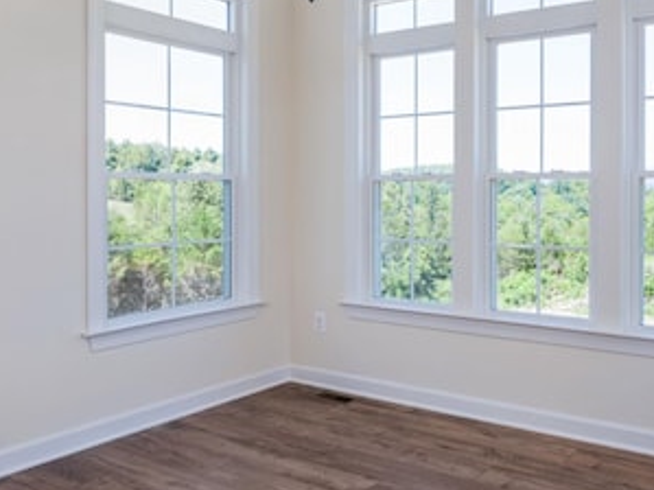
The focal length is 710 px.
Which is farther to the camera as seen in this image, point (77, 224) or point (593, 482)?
point (77, 224)

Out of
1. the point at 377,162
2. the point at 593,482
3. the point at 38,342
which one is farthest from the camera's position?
the point at 377,162

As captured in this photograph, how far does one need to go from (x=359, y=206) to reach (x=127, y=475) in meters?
1.87

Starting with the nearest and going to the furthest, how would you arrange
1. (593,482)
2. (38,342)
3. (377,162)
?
(593,482) → (38,342) → (377,162)

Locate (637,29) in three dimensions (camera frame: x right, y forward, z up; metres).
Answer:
(1.48, 3.14, 1.02)

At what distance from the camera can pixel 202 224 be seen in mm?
4227

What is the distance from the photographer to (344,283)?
443cm

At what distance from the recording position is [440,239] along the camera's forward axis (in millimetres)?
4033

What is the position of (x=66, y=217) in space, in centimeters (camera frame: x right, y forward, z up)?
(-120, 357, 15)

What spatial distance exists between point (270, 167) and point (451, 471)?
2154 mm

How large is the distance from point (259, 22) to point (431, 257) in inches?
69.6

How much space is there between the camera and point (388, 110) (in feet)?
13.9

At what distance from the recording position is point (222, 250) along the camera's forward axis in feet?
14.4

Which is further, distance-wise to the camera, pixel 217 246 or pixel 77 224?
pixel 217 246

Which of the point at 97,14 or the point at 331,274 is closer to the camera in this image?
the point at 97,14

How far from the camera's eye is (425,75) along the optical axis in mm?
4017

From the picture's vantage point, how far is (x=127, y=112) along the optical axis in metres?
3.78

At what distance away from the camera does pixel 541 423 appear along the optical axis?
3.61 metres

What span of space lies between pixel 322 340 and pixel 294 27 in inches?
78.4

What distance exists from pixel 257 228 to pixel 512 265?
158 cm

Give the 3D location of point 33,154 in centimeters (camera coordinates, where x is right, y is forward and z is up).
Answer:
(-130, 342, 43)

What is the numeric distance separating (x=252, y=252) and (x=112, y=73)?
1.33 m

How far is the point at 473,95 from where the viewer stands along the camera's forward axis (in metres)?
3.74
